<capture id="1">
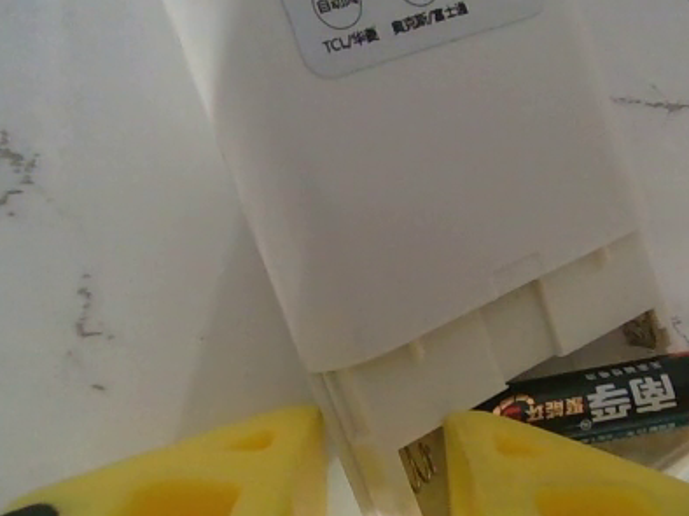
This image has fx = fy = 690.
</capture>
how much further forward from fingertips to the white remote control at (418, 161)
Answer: approximately 0.9 centimetres
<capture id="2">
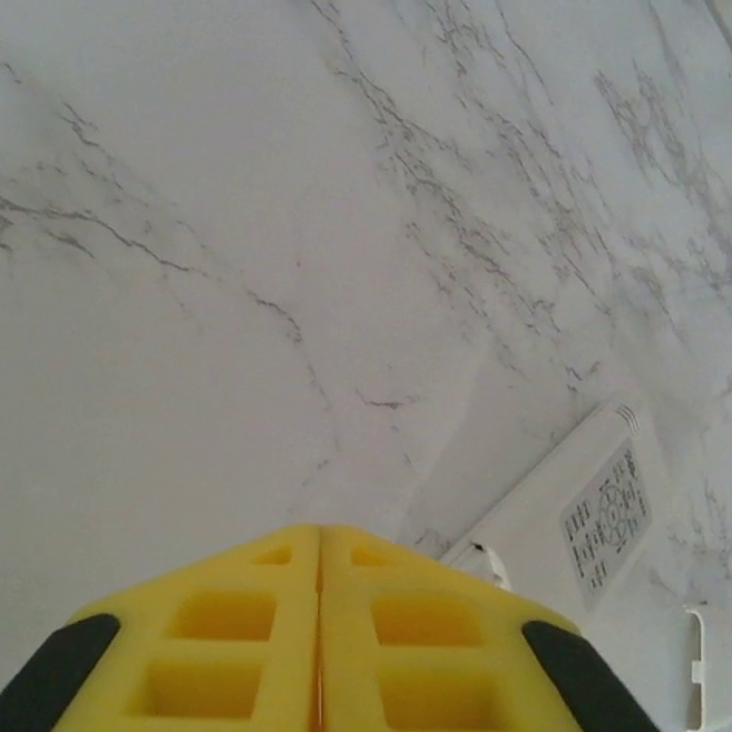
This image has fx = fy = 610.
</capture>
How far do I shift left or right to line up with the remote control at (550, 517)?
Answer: 6.9 centimetres to the right
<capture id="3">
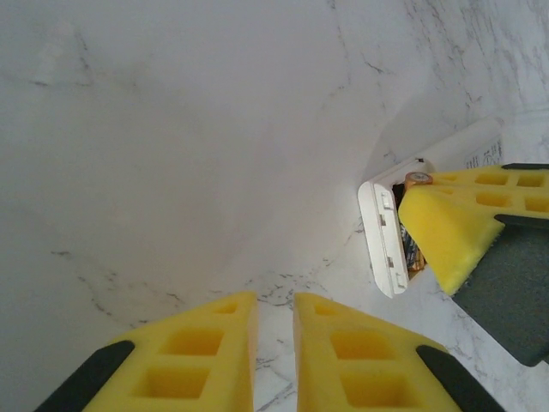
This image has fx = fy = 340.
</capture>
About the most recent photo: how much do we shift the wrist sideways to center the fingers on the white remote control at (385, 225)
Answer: 4.6 centimetres to the right
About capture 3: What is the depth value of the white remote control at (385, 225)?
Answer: approximately 14.4 centimetres
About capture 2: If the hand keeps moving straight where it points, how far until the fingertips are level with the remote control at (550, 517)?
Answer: approximately 7.0 centimetres
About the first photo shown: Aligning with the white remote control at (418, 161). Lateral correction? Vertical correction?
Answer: 0.4 centimetres to the right / 3.9 centimetres up
